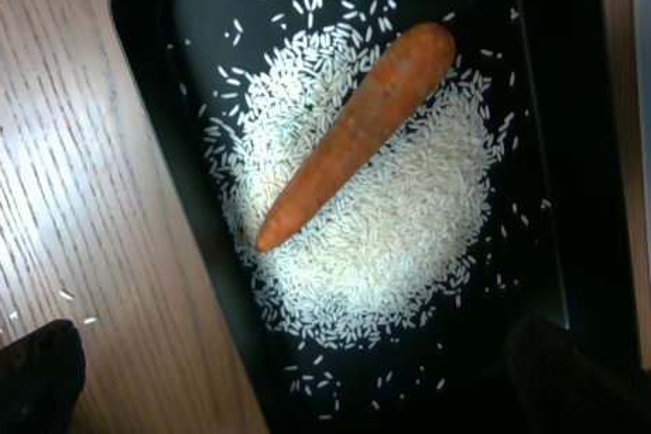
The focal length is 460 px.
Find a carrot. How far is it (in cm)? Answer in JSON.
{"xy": [404, 78], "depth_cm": 19.3}
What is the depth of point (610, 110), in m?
0.199
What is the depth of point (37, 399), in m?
0.079
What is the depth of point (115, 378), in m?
0.248
